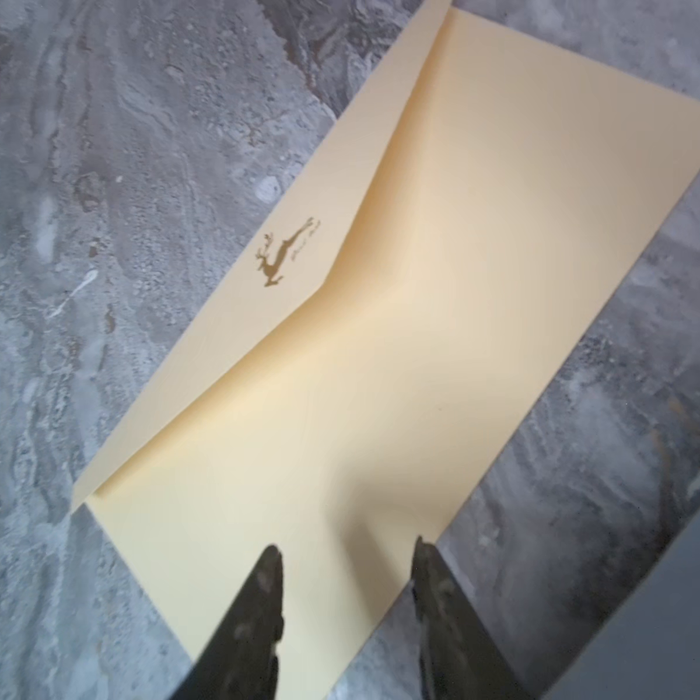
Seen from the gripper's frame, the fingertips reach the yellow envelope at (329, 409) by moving 0.8 cm to the left, 1.5 cm up and 4.0 cm forward.
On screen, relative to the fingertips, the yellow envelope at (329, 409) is higher.
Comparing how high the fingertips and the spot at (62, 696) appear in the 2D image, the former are higher.
